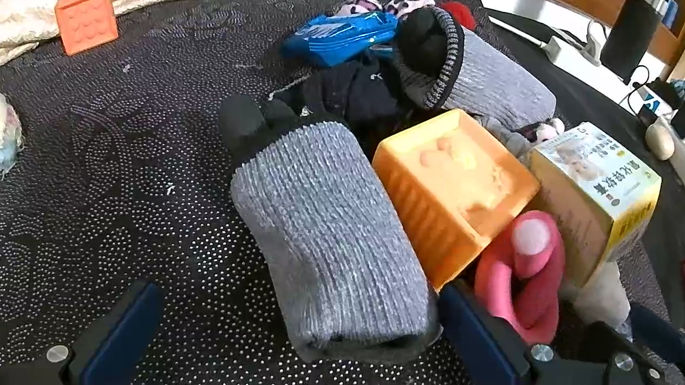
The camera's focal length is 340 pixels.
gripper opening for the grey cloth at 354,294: 4.6 cm
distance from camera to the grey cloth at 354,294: 9.0 cm
